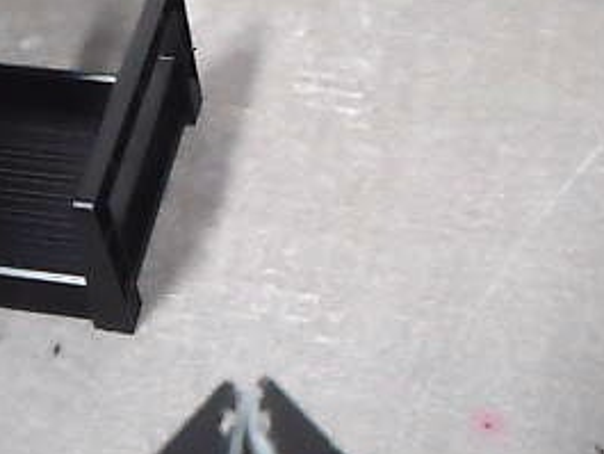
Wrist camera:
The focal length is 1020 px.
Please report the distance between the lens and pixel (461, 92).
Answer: 17.7 in
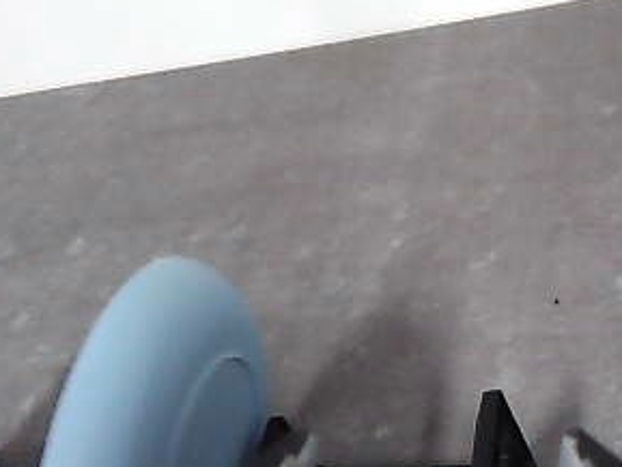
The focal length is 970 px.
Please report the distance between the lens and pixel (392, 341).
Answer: 22.5 in
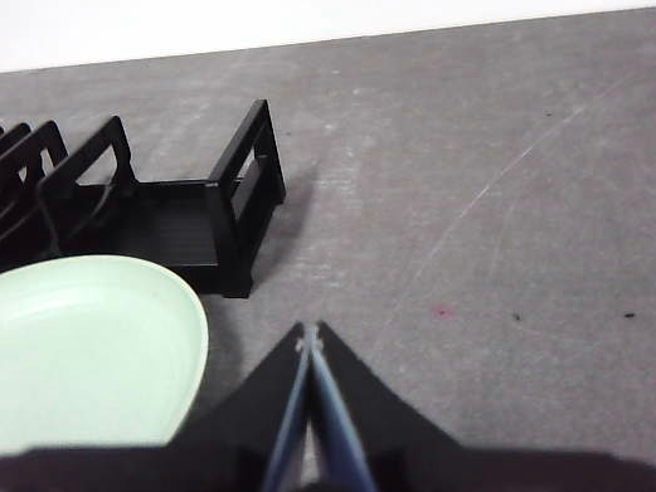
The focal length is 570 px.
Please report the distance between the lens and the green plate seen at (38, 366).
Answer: 12.3 in
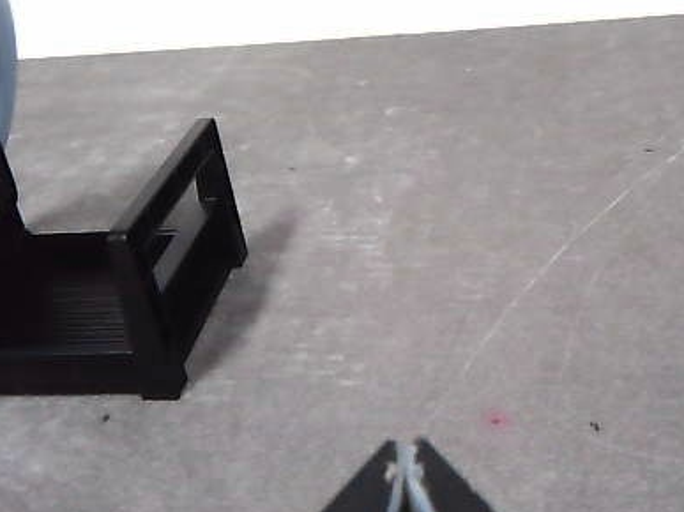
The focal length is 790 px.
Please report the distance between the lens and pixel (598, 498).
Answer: 10.2 in
